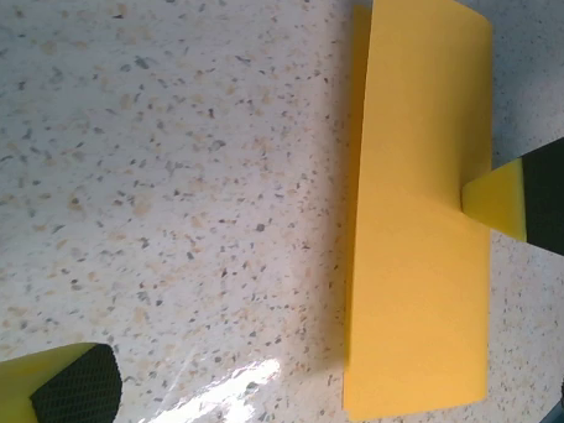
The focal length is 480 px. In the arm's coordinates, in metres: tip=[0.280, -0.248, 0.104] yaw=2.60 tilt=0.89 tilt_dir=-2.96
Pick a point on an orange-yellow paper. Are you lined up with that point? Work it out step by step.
Orange-yellow paper: pixel (417, 255)
Going straight down, the gripper lands at: (152, 306)
Error right in the image ~ 0.114 m
Error up in the image ~ 0.014 m
Image right, in the arm's axes = (cos(yaw), sin(yaw)) = (cos(2.60), sin(2.60)) = (-0.857, 0.516)
Image up, in the arm's axes = (-sin(yaw), cos(yaw)) = (-0.516, -0.857)
Move = error right * image right + error up * image up = 0.114 * (-0.857, 0.516) + 0.014 * (-0.516, -0.857) = (-0.105, 0.047) m
Target = tip + move = (0.280, -0.248) + (-0.105, 0.047) = (0.175, -0.201) m
Distance to move = sqrt((-0.105)**2 + 0.047**2) = 0.115 m
Lined up (within 0.02 m)? 0.115 >= 0.02, so no
